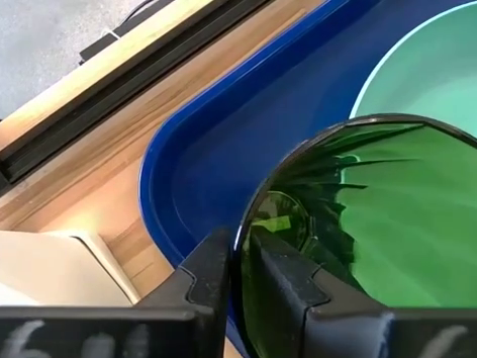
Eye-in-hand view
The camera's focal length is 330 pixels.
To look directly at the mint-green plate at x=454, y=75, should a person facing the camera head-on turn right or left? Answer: left
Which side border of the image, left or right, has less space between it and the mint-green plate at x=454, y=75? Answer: right
